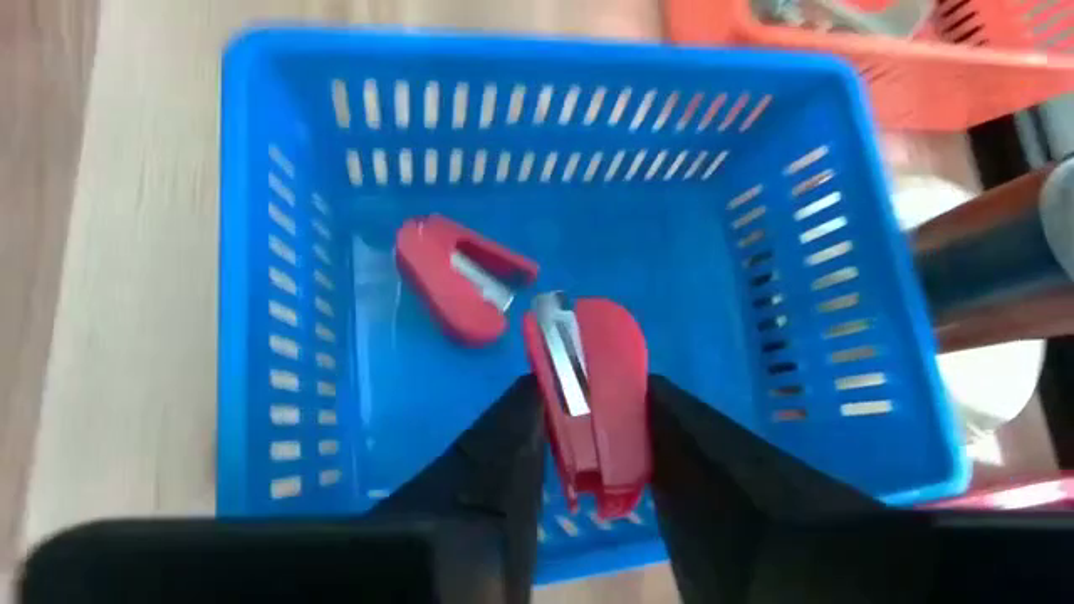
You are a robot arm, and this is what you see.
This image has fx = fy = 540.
Operator: Could you tell me the width of the small red stapler at (460, 269)? I need it in centimetres.
Robot: approximately 3.3 cm
Operator: Which is closer to the camera if you compare the small red stapler at (460, 269) and the blue basket at (665, 166)?
Robot: the small red stapler
